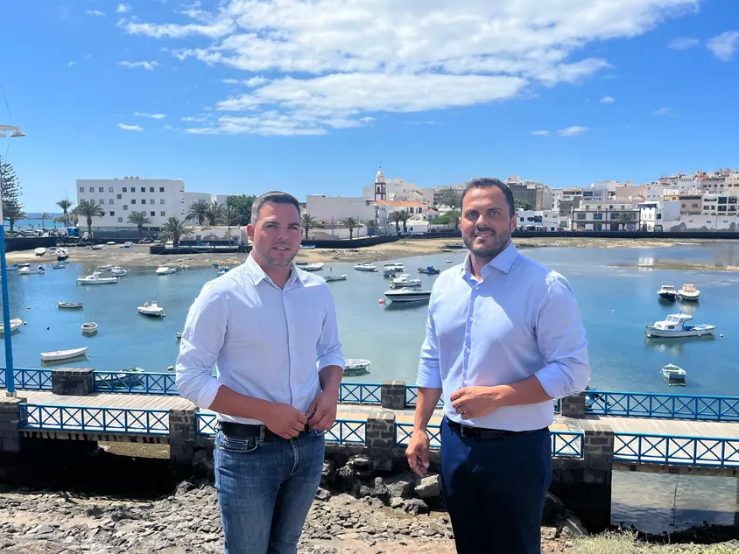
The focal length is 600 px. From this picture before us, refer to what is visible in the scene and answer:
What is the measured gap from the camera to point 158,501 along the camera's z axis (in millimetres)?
9520

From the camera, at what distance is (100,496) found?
11.3 metres

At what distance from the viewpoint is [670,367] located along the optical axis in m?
25.3

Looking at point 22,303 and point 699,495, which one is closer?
point 699,495

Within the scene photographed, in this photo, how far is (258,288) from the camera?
3.03 meters

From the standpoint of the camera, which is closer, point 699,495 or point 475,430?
point 475,430

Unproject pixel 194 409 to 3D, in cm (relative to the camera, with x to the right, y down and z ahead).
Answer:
(-313, 237, 1084)

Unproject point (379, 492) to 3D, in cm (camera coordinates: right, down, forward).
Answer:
(16, 336, 946)

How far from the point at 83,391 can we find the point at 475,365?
13.2 metres

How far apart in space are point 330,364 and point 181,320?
125 feet

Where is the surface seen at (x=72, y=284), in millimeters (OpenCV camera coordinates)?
(-28832, 685, 58674)

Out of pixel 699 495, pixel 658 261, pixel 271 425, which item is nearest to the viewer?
pixel 271 425

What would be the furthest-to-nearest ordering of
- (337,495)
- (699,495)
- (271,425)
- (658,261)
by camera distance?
(658,261) > (699,495) > (337,495) > (271,425)

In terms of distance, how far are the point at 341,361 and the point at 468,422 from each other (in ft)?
2.67

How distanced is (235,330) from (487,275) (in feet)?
4.23

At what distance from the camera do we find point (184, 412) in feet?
35.0

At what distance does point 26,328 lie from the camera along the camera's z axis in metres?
37.9

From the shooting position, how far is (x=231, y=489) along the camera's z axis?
2.97 m

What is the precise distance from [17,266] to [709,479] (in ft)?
235

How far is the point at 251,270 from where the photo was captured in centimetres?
305

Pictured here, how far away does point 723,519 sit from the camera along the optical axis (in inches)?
452

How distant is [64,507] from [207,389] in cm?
861

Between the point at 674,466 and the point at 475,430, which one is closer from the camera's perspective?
the point at 475,430
